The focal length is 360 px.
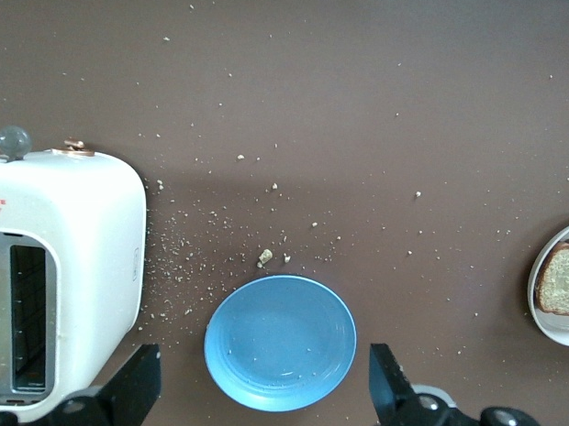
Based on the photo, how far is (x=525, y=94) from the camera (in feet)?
1.453

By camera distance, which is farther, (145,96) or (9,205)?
(145,96)

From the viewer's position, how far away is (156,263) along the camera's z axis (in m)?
0.443

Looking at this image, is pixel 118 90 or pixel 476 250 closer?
pixel 118 90

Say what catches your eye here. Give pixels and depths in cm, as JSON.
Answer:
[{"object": "blue plate", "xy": [280, 355], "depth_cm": 48.0}, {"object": "white toaster", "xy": [65, 268], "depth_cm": 27.1}]

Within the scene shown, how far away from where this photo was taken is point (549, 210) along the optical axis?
0.478 m

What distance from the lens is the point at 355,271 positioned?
0.471m

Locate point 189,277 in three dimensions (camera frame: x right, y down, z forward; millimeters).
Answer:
(-120, 82, 451)

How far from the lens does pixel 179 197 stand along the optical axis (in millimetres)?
429

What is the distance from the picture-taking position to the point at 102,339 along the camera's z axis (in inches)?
12.79

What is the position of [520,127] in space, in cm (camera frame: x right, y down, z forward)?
(30.4, -11.0, 45.1)

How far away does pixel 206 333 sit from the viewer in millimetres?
441

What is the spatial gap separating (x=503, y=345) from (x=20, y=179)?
61.9 cm

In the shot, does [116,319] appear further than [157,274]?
No

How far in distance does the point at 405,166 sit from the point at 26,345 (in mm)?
438

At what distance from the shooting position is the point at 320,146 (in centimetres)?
43.3

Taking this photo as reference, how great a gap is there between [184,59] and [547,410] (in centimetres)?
73.1
